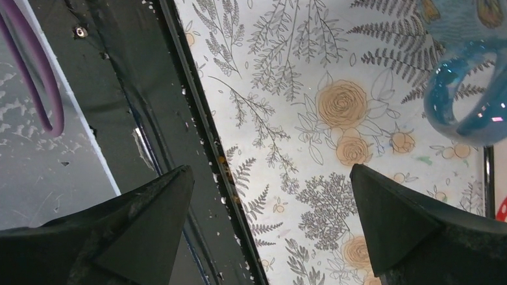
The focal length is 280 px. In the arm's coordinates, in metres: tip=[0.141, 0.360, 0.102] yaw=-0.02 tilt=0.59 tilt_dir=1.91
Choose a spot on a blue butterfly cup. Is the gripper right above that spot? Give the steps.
Blue butterfly cup: pixel (482, 100)
Spot straight below the gripper: (299, 121)
Error right in the image ~ 0.089 m
Error up in the image ~ 0.042 m
Image right, in the arm's axes = (cos(yaw), sin(yaw)) = (cos(-0.02), sin(-0.02)) = (1.000, -0.020)
Image up, in the arm's axes = (-sin(yaw), cos(yaw)) = (0.020, 1.000)
Move = error right * image right + error up * image up = 0.089 * (1.000, -0.020) + 0.042 * (0.020, 1.000) = (0.090, 0.040) m
Goal = tip + move = (0.141, 0.360) + (0.090, 0.040) = (0.231, 0.400) m
Distance to move = sqrt(0.090**2 + 0.040**2) = 0.098 m
Lined up (within 0.02 m)? 0.098 >= 0.02, so no
